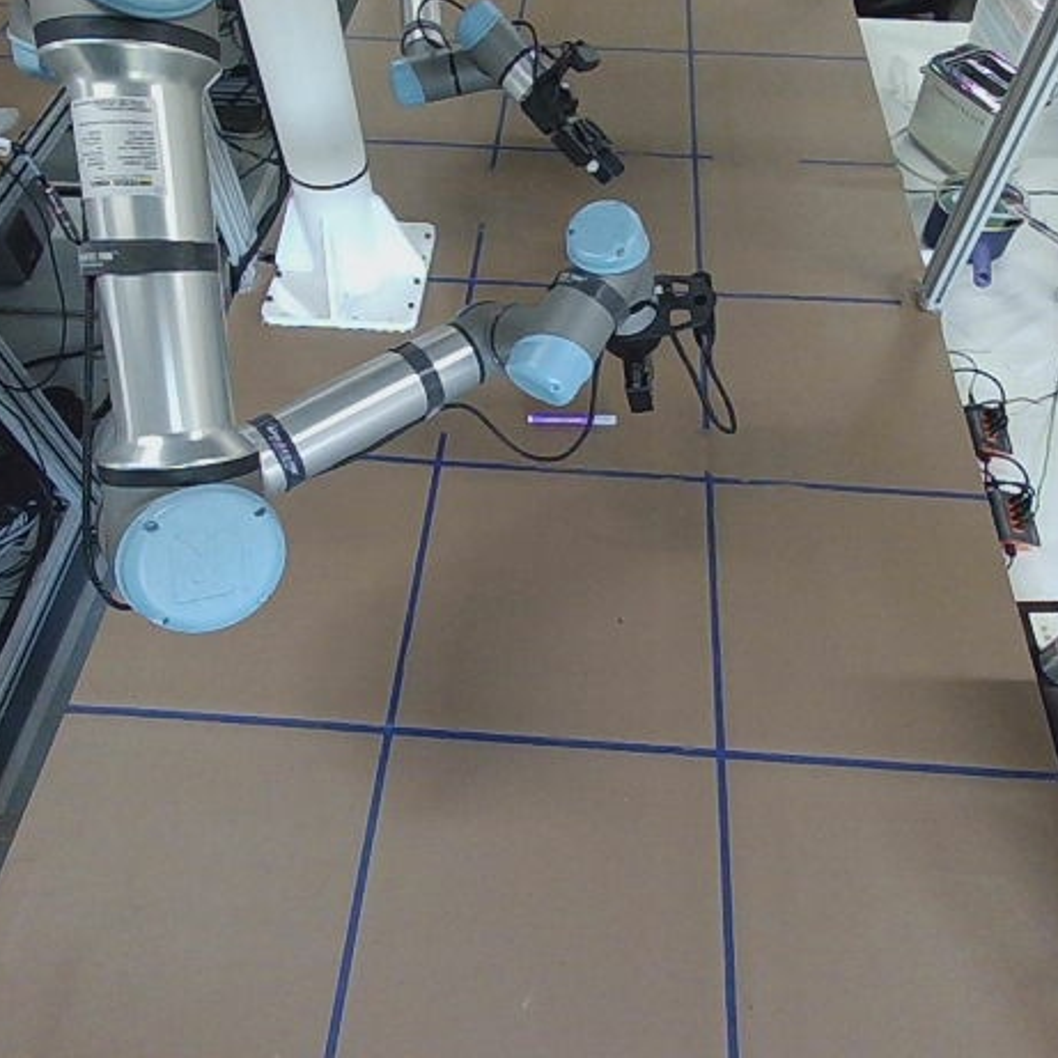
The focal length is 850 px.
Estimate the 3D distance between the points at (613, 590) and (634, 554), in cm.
6.5
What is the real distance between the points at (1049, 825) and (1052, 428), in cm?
72.5
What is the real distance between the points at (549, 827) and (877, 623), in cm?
50.0
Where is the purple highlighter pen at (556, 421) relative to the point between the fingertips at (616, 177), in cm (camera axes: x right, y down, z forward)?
-9.5, 39.1, -5.4
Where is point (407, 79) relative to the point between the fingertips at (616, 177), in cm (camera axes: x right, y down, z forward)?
-33.8, -17.4, 3.6
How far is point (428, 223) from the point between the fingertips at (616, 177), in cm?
39.0
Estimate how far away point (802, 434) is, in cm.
129.2
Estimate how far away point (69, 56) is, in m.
0.54
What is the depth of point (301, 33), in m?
1.09
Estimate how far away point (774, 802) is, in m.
0.98
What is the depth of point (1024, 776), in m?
0.99
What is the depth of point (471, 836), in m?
0.95
